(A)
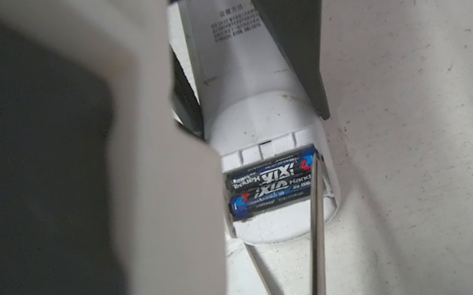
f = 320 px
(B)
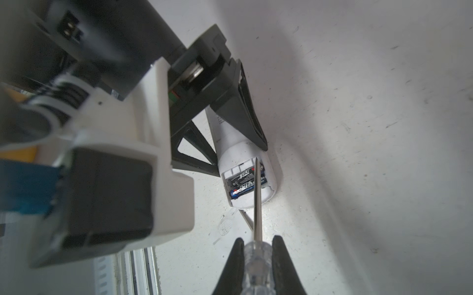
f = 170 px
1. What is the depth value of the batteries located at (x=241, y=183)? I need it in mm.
Its depth is about 167 mm.
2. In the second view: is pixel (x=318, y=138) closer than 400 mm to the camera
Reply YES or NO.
YES
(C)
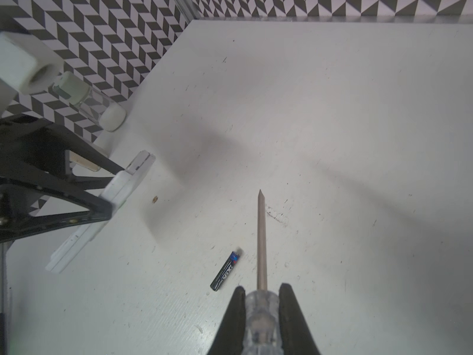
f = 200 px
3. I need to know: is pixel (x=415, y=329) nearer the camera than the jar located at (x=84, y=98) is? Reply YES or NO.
YES
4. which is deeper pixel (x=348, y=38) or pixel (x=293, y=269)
Looks like pixel (x=348, y=38).
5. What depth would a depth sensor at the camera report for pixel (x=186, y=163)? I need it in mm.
Roughly 327 mm.
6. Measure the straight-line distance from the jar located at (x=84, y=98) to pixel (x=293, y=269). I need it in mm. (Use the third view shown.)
Roughly 499 mm.
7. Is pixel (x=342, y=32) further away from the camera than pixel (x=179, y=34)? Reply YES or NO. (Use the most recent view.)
NO
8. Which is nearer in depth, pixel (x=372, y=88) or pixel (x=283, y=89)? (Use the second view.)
I'd say pixel (x=372, y=88).
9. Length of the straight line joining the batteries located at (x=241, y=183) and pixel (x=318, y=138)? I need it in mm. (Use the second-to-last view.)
Just about 88 mm.
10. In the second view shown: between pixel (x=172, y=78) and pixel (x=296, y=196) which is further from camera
Pixel (x=296, y=196), I'd say.
